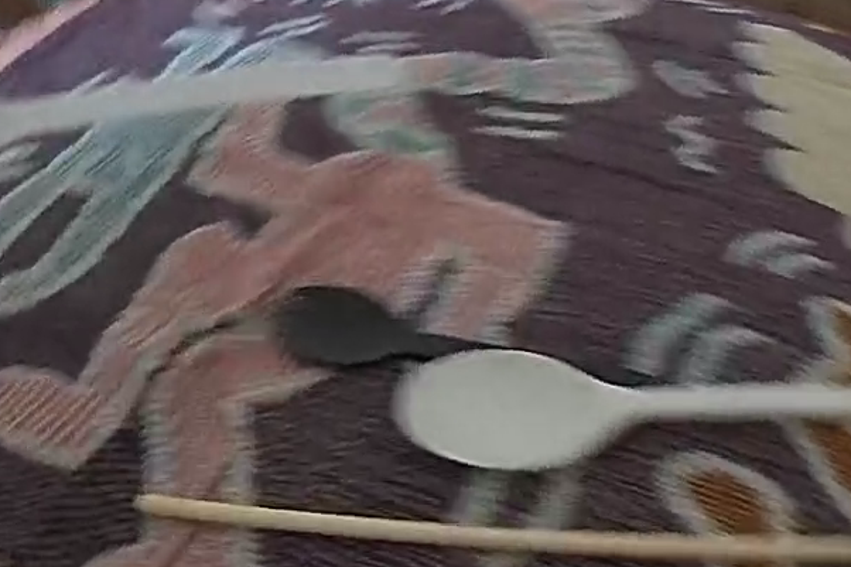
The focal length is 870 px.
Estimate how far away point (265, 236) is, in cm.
29.1
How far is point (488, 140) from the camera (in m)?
0.340
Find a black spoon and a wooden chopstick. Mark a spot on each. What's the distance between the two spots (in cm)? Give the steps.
Black spoon: pixel (344, 331), depth ≈ 25.3 cm
Wooden chopstick: pixel (520, 539), depth ≈ 19.7 cm
Offset across the image ≈ 6.9 cm
Depth offset = 25.3 - 19.7 = 5.6 cm
Total distance = √(offset across the image² + depth offset²) = √(6.9² + 5.6²) = 8.9 cm
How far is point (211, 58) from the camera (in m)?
0.409
